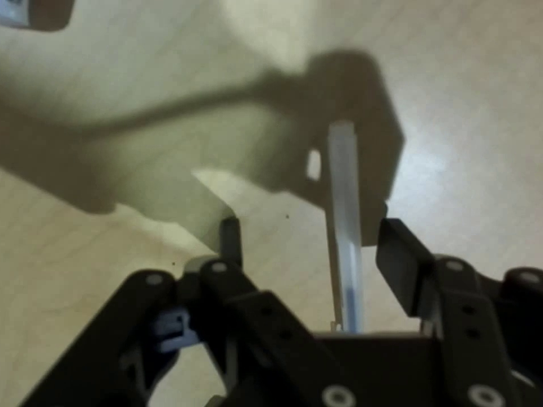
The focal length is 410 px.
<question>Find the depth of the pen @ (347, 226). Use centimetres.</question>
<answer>About 16.9 cm.</answer>
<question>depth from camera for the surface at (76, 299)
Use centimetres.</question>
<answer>About 17.4 cm.</answer>
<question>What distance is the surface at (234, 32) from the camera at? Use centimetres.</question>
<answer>About 13.4 cm.</answer>
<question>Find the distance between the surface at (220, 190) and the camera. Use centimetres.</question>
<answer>About 15.9 cm.</answer>
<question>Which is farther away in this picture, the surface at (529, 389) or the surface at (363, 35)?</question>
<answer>The surface at (363, 35).</answer>
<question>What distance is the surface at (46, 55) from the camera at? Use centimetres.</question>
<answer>About 12.9 cm.</answer>
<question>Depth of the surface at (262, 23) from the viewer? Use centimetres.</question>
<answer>About 13.4 cm.</answer>
